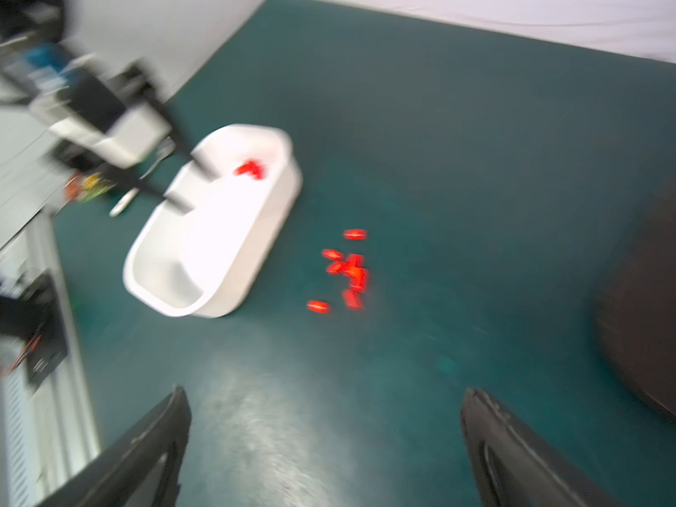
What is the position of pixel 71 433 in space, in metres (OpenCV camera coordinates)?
(-0.349, 0.219, 0.352)

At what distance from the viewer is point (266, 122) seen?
50.9cm

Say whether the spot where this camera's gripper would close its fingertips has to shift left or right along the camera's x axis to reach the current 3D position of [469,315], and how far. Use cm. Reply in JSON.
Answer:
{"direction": "right", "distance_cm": 13.2}

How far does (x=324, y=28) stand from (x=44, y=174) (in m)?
0.68

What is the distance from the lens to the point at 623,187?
0.978 ft

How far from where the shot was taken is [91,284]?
18.17 inches

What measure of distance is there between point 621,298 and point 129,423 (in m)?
0.52

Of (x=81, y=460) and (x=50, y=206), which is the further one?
(x=50, y=206)

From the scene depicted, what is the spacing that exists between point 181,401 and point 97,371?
1.400ft

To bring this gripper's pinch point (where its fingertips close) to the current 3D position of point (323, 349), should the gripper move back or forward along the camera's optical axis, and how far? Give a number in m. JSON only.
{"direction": "forward", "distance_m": 0.214}

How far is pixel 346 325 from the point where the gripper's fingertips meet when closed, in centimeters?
22.0

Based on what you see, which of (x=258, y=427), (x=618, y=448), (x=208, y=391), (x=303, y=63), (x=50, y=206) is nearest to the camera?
(x=618, y=448)

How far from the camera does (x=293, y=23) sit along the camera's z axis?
2.094ft

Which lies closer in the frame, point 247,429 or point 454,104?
point 247,429

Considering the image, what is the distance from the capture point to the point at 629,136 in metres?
0.32

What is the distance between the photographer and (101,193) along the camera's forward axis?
571mm

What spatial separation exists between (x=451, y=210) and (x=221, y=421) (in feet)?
1.11

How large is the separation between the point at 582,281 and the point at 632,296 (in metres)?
0.04

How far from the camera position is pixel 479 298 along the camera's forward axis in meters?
0.29

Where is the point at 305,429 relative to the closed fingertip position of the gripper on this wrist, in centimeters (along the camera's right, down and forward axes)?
(-2.7, 11.3, 18.6)

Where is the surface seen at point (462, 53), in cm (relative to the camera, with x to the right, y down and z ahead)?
(18.7, -28.4, 44.0)

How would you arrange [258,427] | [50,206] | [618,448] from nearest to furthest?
[618,448] → [258,427] → [50,206]

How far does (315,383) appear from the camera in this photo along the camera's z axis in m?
0.30

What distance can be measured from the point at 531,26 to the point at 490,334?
41.1cm

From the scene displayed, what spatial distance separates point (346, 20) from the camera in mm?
578

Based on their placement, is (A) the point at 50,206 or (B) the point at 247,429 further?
(A) the point at 50,206

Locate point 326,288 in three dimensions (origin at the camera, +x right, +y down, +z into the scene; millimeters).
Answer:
(-14, 38, 339)
